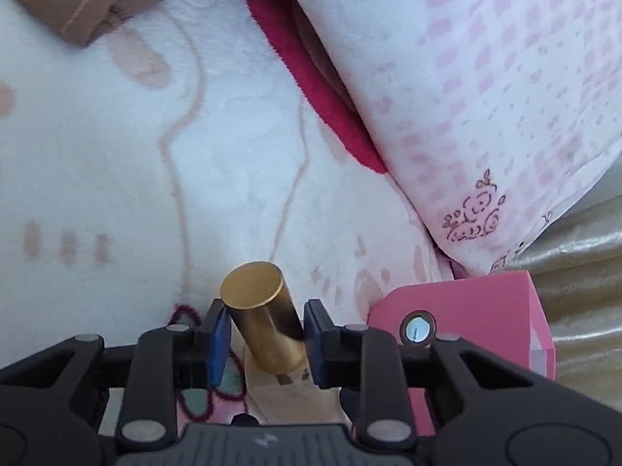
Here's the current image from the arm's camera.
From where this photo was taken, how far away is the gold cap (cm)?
around 14.0 centimeters
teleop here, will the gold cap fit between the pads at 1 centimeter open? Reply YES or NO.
NO
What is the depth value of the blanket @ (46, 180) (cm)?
around 12.9 centimeters
